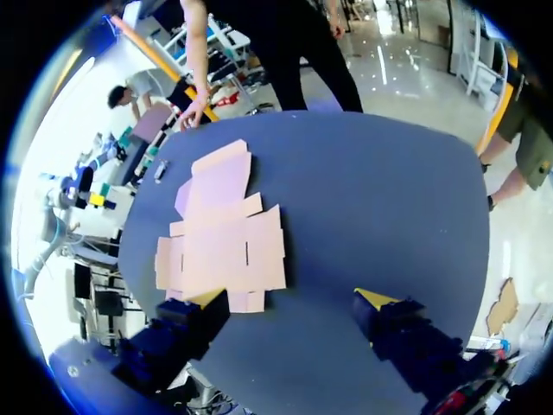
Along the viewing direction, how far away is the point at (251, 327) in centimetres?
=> 27.3 cm
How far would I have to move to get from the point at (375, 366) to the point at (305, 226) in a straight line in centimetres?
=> 26.2 cm
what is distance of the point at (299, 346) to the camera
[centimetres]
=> 23.8 cm
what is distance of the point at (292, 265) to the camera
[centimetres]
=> 28.6 cm
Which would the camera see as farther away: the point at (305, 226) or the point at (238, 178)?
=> The point at (238, 178)
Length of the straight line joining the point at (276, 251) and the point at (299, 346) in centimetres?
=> 16.5 cm
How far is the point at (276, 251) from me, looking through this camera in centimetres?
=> 30.1 cm
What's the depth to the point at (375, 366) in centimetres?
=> 18.6 cm
